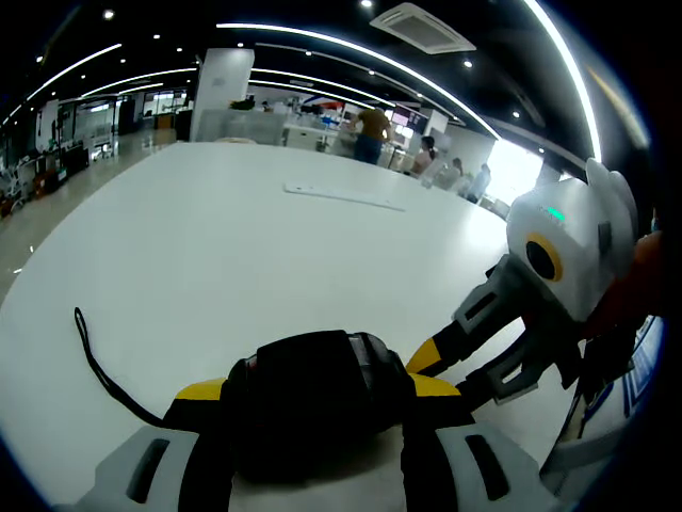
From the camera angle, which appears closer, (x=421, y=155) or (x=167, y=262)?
(x=167, y=262)

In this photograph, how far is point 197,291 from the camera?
0.184m

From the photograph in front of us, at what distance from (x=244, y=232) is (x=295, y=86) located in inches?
244.21

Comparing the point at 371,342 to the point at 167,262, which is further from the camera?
the point at 167,262

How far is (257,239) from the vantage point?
273 mm

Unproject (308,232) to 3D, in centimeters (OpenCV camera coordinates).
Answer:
(-2.8, -5.3, 32.0)

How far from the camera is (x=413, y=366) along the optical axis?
0.149m

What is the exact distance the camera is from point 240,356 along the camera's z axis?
150 millimetres

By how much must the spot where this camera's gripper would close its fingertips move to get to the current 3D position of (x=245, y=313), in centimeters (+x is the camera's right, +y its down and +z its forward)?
(-7.4, -2.1, 6.8)

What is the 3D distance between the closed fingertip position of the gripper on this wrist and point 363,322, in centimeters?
10.1

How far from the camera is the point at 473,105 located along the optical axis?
3250mm

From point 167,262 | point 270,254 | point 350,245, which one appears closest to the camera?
point 167,262

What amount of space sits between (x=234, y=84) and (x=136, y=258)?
17.942ft

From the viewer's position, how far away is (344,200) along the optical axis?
0.474 m

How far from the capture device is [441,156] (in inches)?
149.73

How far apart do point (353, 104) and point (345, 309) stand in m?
6.398

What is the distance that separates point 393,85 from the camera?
4.170m

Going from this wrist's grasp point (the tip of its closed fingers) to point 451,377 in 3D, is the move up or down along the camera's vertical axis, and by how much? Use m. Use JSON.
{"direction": "down", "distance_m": 0.046}

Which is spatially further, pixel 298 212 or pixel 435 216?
pixel 435 216

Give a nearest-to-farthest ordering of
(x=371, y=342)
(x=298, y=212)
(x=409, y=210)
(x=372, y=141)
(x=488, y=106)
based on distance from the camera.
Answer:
1. (x=371, y=342)
2. (x=298, y=212)
3. (x=409, y=210)
4. (x=372, y=141)
5. (x=488, y=106)

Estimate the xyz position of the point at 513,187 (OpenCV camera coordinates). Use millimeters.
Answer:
(4067, -1801, 3474)

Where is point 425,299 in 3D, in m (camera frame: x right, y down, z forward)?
(0.124, 0.038, 0.266)

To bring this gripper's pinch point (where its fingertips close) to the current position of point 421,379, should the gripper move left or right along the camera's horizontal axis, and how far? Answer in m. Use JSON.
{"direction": "right", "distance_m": 0.042}

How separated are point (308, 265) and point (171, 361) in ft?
0.580

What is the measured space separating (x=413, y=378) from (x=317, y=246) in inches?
8.75

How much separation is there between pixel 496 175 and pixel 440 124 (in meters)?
2.275

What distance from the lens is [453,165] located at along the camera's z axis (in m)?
3.120
